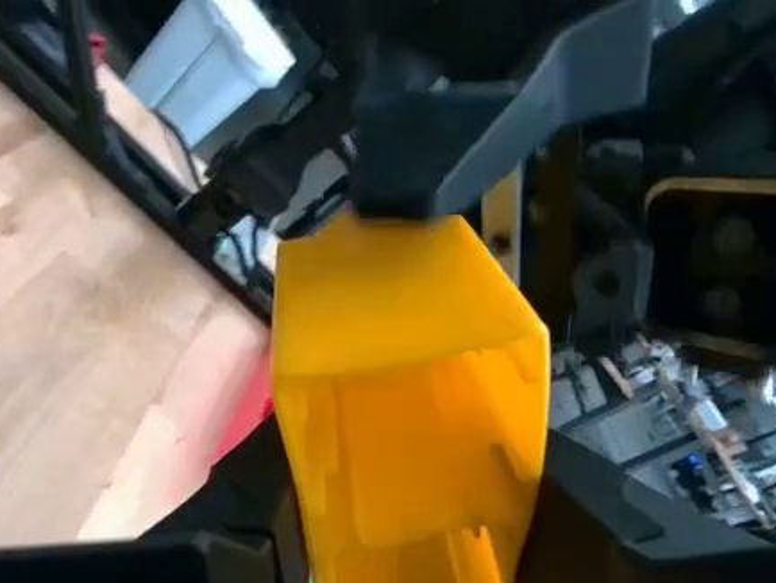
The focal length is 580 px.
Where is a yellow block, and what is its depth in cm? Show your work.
Location: (410, 333)
Edge pixels: (283, 429), (546, 429)
Apparent size = 546 - 283 = 263 px
Real size ≈ 3.3 cm
Depth = focal length × real size / apparent size = 580 × 3.3 / 263 = 7.3 cm
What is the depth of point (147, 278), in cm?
55.2
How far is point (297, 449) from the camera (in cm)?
7.0
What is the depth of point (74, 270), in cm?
48.8
